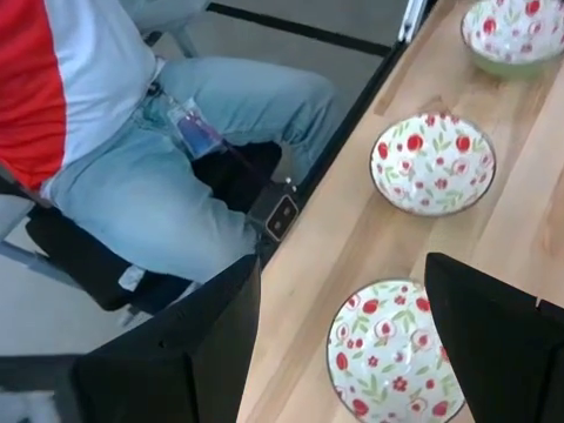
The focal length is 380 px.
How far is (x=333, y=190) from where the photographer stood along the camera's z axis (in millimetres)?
449

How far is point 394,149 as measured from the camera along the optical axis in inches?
16.12

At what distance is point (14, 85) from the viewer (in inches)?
26.93

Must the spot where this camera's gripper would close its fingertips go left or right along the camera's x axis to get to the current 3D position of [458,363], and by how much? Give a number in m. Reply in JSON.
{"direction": "right", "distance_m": 0.021}

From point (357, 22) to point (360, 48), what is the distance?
0.558 ft

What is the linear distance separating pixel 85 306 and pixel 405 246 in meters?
1.418

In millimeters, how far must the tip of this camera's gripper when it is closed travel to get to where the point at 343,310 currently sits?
237

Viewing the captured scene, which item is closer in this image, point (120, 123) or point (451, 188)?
point (451, 188)

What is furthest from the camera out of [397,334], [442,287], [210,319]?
[397,334]

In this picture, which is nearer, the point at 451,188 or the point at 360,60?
the point at 451,188

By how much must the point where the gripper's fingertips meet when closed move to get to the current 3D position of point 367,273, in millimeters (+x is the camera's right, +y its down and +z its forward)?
(69, 46, 286)

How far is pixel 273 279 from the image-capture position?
0.422 m

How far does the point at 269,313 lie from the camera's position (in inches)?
16.00

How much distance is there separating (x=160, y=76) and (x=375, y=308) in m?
0.733

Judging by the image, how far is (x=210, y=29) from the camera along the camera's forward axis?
2043mm

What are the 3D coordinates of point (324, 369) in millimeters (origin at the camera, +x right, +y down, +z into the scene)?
(42, 152, 365)

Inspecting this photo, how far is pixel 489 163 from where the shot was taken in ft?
1.164

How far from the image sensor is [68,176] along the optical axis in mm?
800

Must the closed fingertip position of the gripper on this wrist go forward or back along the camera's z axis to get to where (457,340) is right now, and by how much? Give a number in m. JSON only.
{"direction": "back", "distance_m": 0.022}

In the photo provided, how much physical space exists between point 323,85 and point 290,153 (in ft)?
0.708

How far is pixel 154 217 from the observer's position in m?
0.729

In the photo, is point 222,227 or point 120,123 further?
point 120,123

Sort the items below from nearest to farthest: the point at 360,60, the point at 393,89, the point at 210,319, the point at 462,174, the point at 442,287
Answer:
1. the point at 210,319
2. the point at 442,287
3. the point at 462,174
4. the point at 393,89
5. the point at 360,60

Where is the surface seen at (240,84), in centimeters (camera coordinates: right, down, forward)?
(-8.4, -26.2, 79.5)

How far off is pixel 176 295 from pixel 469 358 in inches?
32.72

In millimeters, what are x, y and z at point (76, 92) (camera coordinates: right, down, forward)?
(-373, -218, 729)

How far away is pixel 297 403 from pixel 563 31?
48.8 cm
